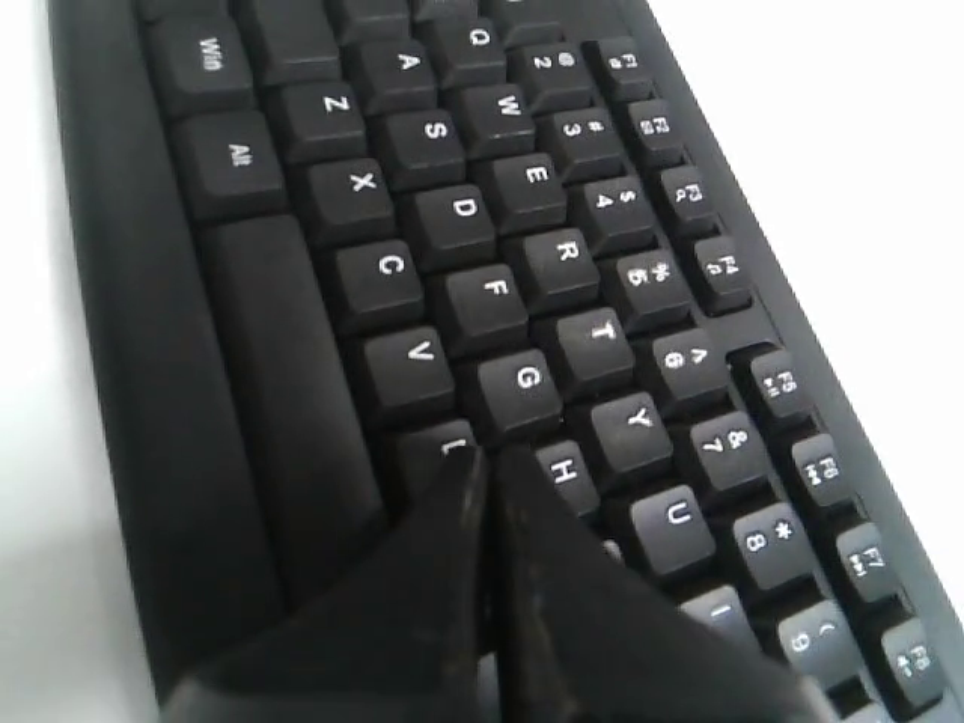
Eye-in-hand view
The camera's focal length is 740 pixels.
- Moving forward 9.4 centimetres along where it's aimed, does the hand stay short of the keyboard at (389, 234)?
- No.
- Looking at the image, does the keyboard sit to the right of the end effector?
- No.
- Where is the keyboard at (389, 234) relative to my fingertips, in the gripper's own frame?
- Left 1.9 centimetres, up 4.0 centimetres and forward 4.6 centimetres.
